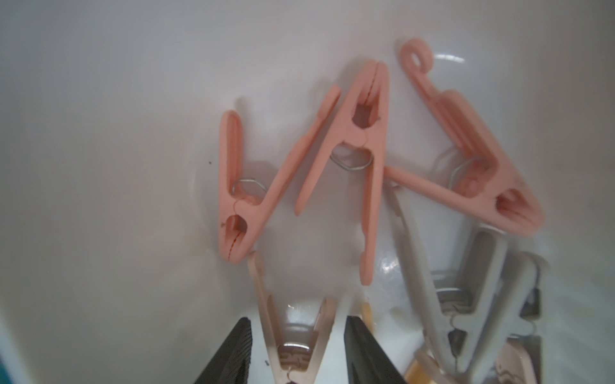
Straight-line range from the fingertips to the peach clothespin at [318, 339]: 0.016 metres.
